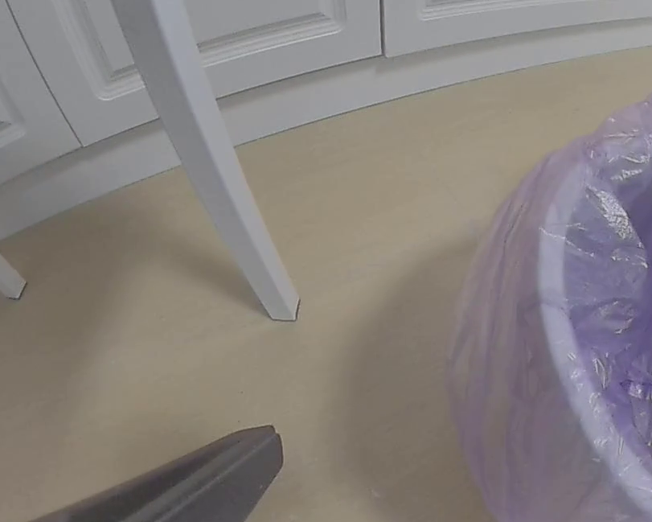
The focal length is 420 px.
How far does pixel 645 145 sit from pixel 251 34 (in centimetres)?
44.3

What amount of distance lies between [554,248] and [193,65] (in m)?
0.20

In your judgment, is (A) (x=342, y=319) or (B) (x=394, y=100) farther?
(B) (x=394, y=100)

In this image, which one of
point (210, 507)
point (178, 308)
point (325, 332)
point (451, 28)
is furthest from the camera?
point (451, 28)

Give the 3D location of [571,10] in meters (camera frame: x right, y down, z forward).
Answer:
(0.374, -0.416, 0.524)

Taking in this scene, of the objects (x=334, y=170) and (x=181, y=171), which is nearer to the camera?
(x=334, y=170)

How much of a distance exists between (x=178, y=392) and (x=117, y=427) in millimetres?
72

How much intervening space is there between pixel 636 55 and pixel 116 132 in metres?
0.91

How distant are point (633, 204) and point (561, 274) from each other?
93 mm

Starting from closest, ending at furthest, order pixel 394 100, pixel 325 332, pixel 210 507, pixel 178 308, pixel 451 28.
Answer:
pixel 210 507 → pixel 325 332 → pixel 178 308 → pixel 451 28 → pixel 394 100

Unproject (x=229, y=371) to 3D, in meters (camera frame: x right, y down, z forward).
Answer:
(-0.094, 0.103, 0.403)

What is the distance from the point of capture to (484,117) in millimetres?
555

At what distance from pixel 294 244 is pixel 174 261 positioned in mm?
143

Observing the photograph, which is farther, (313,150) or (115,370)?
(313,150)

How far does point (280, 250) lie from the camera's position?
47.5cm

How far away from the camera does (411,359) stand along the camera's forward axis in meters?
0.38

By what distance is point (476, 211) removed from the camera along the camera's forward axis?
1.511 feet

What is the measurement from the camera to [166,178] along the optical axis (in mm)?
579

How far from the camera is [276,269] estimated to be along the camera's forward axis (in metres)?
0.36

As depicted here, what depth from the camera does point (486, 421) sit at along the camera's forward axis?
0.18 m

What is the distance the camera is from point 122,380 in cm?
41.8

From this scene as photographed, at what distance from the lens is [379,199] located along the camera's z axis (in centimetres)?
49.5

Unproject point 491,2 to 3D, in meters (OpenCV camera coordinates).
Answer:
(0.214, -0.372, 0.493)
